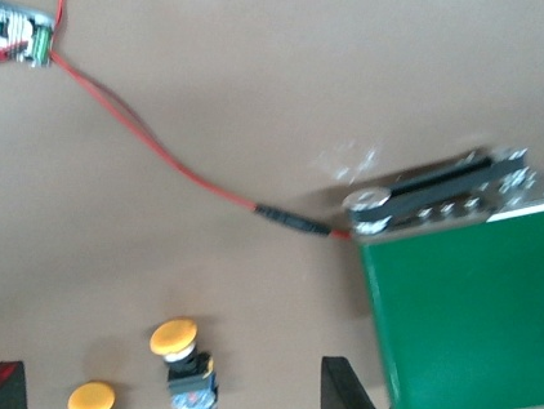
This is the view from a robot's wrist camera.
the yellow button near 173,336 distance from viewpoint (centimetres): 40.4
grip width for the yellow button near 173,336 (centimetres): 3.9
